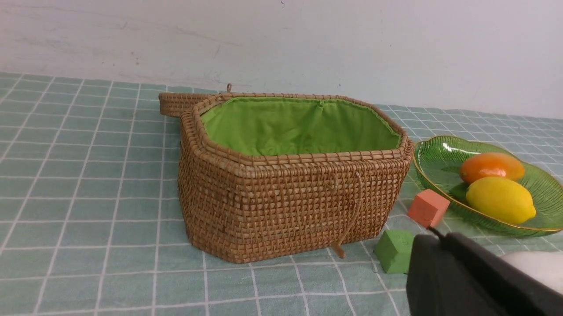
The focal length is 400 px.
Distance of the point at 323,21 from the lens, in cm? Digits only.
74

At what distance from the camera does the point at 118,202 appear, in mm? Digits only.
477

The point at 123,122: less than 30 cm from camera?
No.

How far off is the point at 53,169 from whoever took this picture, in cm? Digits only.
51

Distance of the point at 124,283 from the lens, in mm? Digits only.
385

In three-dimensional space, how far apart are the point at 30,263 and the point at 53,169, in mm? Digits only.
158

